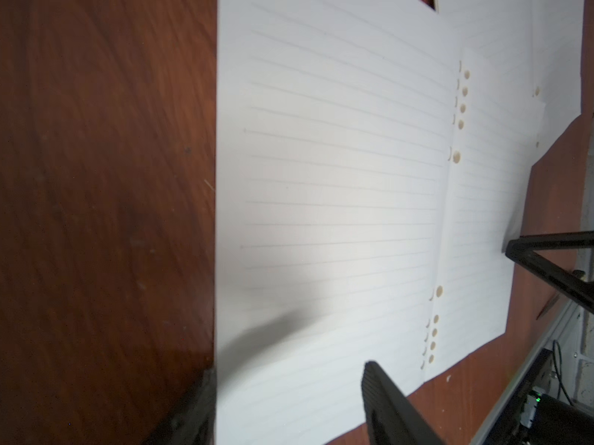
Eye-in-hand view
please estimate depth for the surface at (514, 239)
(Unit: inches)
9.6
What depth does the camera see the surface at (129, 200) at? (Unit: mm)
75
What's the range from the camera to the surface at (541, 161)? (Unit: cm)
26.0
